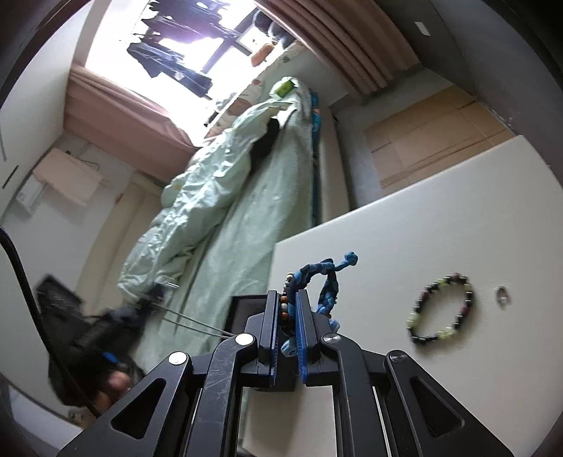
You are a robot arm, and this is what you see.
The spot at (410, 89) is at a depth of 0.91 metres.
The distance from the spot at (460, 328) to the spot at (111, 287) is 2.29 metres.
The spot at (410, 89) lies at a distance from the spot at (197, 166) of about 1.38 metres.
